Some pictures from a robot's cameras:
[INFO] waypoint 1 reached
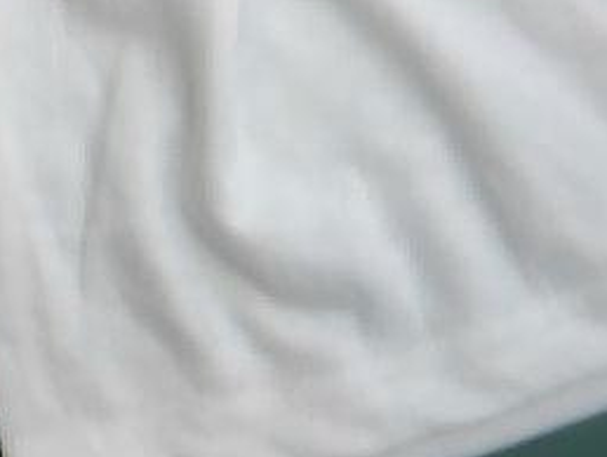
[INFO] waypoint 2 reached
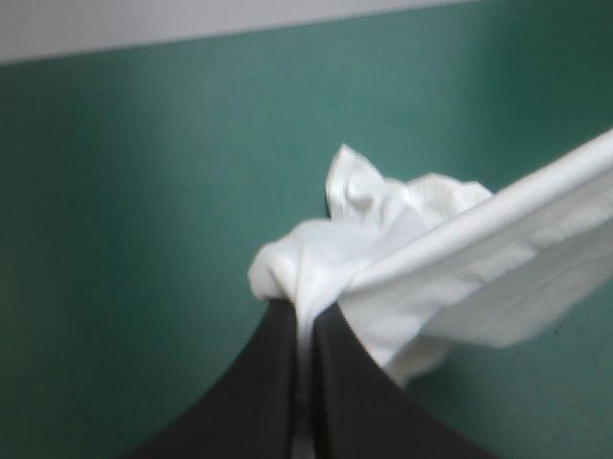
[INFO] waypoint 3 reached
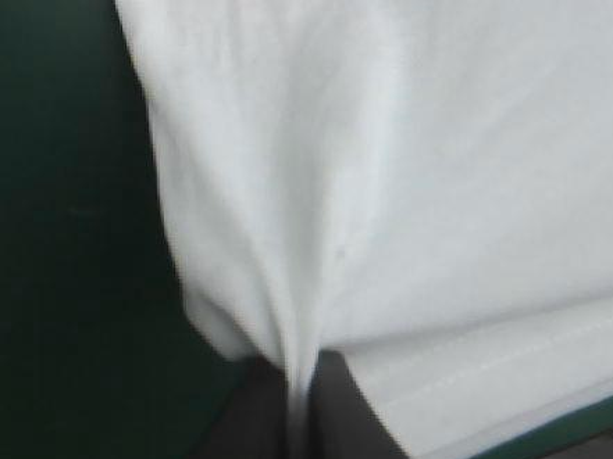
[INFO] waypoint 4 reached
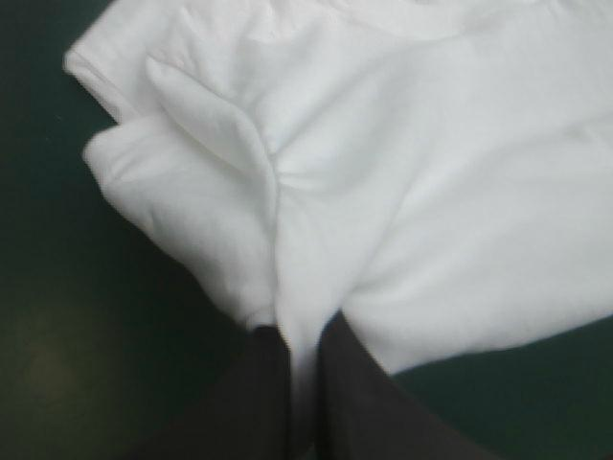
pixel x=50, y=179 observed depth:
26.3 centimeters
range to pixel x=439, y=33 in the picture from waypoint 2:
75.5 centimeters
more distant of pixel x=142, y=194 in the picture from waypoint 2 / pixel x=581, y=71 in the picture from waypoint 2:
pixel x=581, y=71 in the picture from waypoint 2
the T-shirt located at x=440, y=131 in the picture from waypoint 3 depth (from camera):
18.8 centimeters
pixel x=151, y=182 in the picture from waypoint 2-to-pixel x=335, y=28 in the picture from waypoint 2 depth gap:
18.2 centimeters
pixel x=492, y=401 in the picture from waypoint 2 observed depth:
46.3 centimeters
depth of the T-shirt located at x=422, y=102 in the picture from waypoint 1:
26.0 centimeters
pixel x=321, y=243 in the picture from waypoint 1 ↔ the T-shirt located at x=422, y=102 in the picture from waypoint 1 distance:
3.8 centimeters
